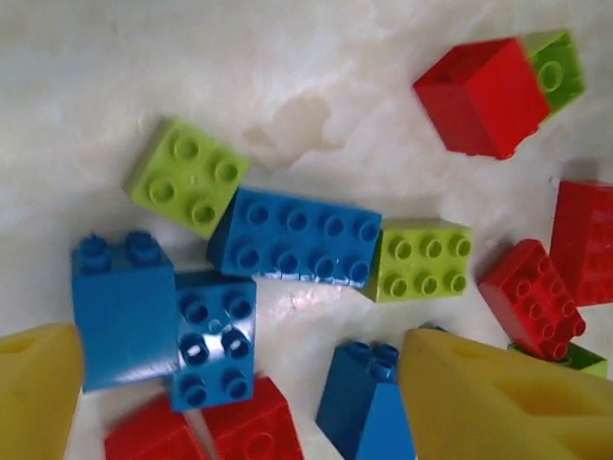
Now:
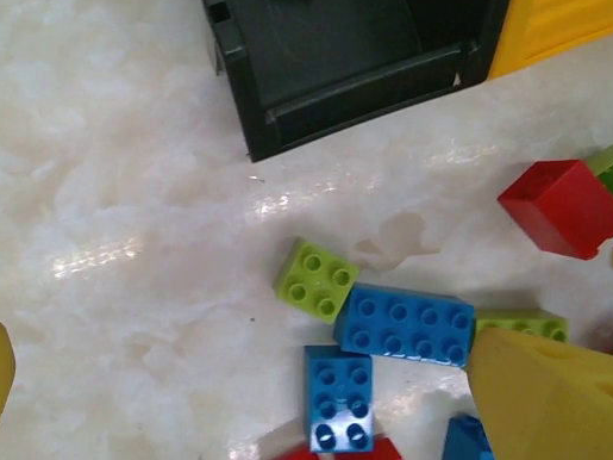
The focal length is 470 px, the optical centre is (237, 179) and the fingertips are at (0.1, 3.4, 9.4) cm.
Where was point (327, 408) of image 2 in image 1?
[196, 354]
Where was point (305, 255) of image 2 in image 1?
[175, 139]
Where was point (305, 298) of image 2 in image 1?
[173, 200]
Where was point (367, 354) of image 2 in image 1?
[250, 278]
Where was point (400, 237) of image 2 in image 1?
[299, 126]
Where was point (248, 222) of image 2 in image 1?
[88, 87]
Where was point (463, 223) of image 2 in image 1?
[373, 113]
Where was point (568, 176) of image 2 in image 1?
[499, 58]
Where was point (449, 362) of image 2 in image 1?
[347, 281]
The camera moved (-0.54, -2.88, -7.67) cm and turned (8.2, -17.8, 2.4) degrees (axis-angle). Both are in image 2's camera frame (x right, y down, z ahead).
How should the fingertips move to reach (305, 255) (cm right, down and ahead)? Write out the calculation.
In image 1: (175, 139)
Lens distortion: small
Corrected for the turn = (175, 139) rotated by (-8.2, 17.8, -2.4) degrees = (322, 206)
Shift in y = 206 − 255 = -49 px
Pixels from centre = 206 − 179 = 27 px
Depth = (focal length × move down − pixels from centre × move ahead) ÷ shift = (470 × (-2.88) − 27 × (-7.67)) ÷ (-49) = (-1353.6 − (-207.09)) ÷ (-49) = -1146.51 ÷ (-49) = 23.4 cm
Right of the camera = (x − centre x) × depth ÷ focal length = (305 − 237) × 23.4 ÷ 470 = 3.4 cm
Down from the camera = (y − centre y) × depth ÷ focal length = (255 − 179) × 23.4 ÷ 470 = 3.8 cm
From the fingertips = (right, down, depth) − fingertips = (3.4, 3.8, 23.4) − (0.1, 3.4, 9.4) = (3.3, 0.4, 14.0) cm
Is that point where the fingertips would close? no
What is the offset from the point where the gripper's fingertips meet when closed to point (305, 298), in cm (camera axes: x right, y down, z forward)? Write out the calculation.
In image 1: (173, 200)
Lens distortion: small
Corrected for the turn = (173, 200) rotated by (-8.2, 17.8, -2.4) degrees = (323, 269)
Shift in y = 269 − 298 = -29 px
Pixels from centre = 269 − 179 = 90 px
Depth = (focal length × move down − pixels from centre × move ahead) ÷ shift = (470 × (-2.88) − 90 × (-7.67)) ÷ (-29) = (-1353.6 − (-690.3)) ÷ (-29) = -663.3 ÷ (-29) = 22.9 cm
Right of the camera = (x − centre x) × depth ÷ focal length = (305 − 237) × 22.9 ÷ 470 = 3.3 cm
Down from the camera = (y − centre y) × depth ÷ focal length = (298 − 179) × 22.9 ÷ 470 = 5.8 cm
From the fingertips = (right, down, depth) − fingertips = (3.3, 5.8, 22.9) − (0.1, 3.4, 9.4) = (3.2, 2.4, 13.5) cm
Is that point where the fingertips would close? no
